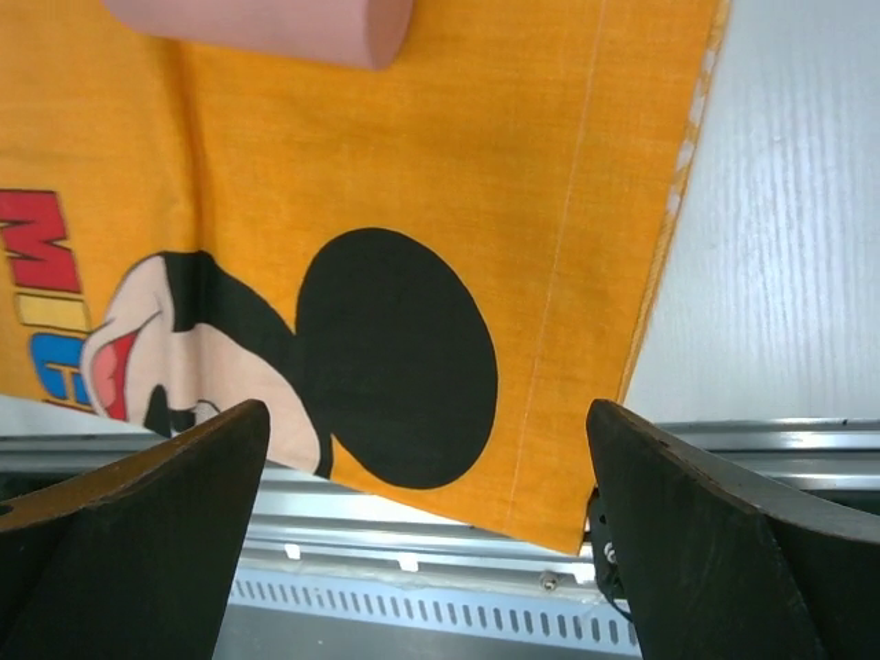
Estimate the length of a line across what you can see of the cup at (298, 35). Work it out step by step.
True size: about 13.2 cm
Edge pixels: (151, 35), (406, 35)
Size in the image = 406 - 151 = 255 px
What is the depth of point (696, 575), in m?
0.089
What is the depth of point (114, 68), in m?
0.330
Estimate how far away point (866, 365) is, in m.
0.247
